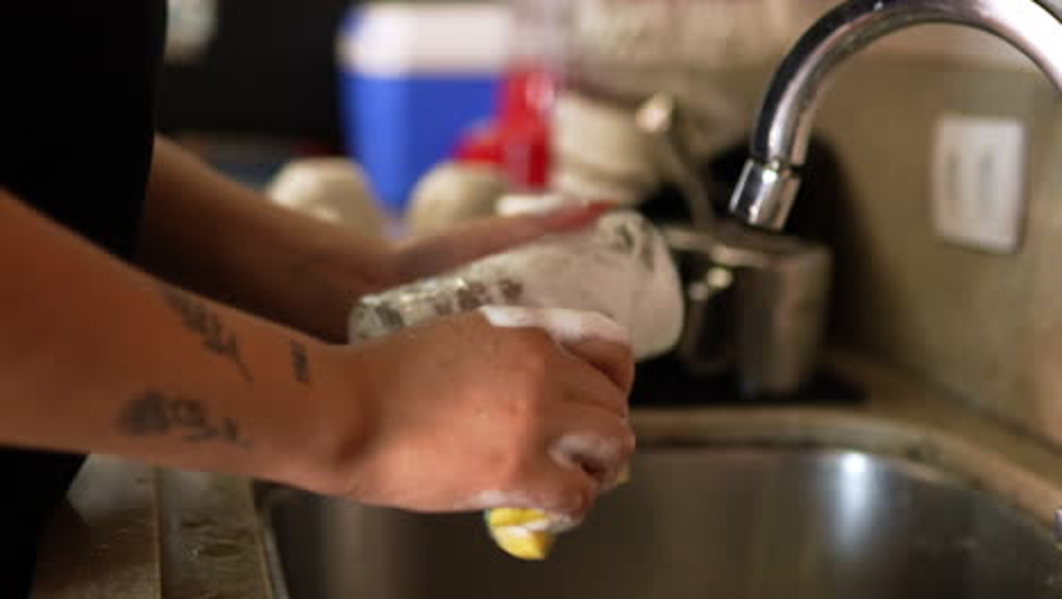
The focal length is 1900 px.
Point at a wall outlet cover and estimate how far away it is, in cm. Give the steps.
Pixel: (979, 182)
Endpoints: (974, 116), (985, 250)
Apparent size = √((985 - 974)² + (250 - 116)²) = 134 px
Physical size ≈ 11.0 cm
Depth = focal length × physical size / apparent size = 1900 × 11.0 / 134 = 156.0 cm
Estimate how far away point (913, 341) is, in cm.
170.5
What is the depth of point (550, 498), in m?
1.009
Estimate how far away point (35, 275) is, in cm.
87.3
